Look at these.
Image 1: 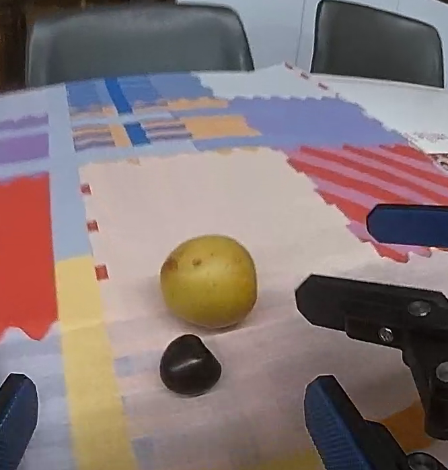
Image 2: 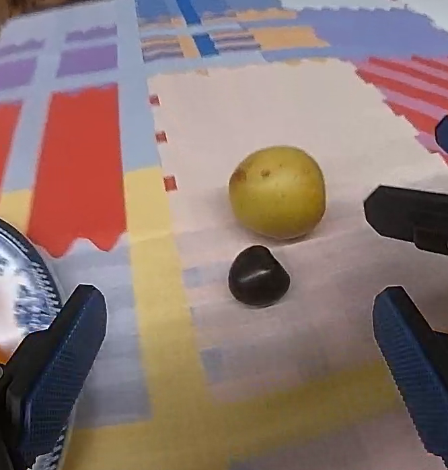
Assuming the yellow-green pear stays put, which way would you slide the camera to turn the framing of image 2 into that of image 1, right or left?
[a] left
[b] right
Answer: [b]
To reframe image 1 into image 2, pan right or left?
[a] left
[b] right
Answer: [a]
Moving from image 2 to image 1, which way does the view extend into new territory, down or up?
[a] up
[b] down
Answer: [a]
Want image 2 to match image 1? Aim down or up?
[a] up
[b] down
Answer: [a]
